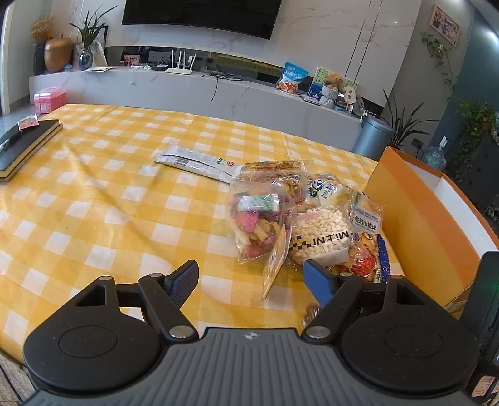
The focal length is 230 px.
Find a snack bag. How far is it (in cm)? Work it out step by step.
Position in the image: (259, 210)
Endpoints: (227, 226), (292, 202)
Size in the image = sqrt((292 - 227)^2 + (226 - 202)^2) = 69 px
Real size: about 7.2 cm
Distance from the camera = focal length * real size / size in the image = 230 * 7.2 / 69 = 24.0 cm
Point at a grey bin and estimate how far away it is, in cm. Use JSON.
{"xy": [375, 137], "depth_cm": 148.2}
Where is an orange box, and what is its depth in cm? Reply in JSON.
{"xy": [439, 237], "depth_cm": 23.3}
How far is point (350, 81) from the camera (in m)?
1.601
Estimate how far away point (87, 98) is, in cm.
141.3
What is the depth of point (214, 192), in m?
0.319
